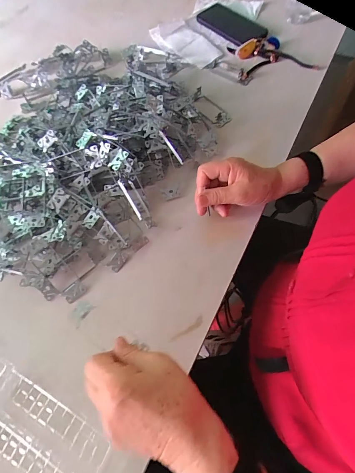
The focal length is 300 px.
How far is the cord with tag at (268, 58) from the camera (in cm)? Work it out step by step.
Edge pixels: (243, 76), (324, 67)
Physical size across the view ≈ 16.9 cm
Size in pixels = √((324 - 243)² + (76 - 67)²) = 81 px
Depth = focal length · physical size / size in pixels = 300 · 16.9 / 81 = 62.6 cm
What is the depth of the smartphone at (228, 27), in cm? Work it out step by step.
Edge pixels: (207, 8), (262, 39)
Physical size across the view ≈ 14.2 cm
Size in pixels = √((262 - 207)² + (39 - 8)²) = 63 px
Depth = focal length · physical size / size in pixels = 300 · 14.2 / 63 = 67.6 cm
